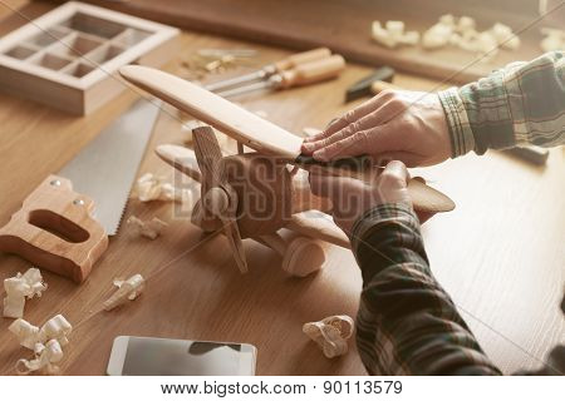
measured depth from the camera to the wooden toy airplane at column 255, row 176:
1096 millimeters
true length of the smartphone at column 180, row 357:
130 millimeters
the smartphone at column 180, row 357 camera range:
1018 millimeters
